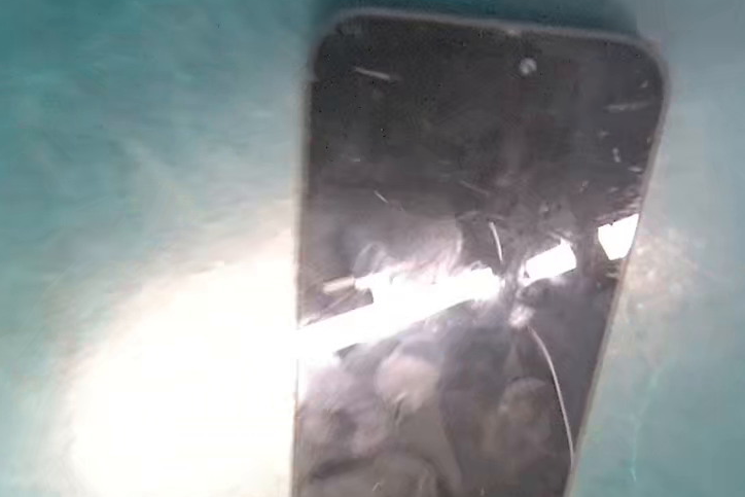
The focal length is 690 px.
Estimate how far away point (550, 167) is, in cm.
14.8
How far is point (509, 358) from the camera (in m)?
0.166
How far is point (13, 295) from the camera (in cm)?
16.6
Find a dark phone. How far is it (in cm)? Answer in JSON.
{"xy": [479, 131], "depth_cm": 14.5}
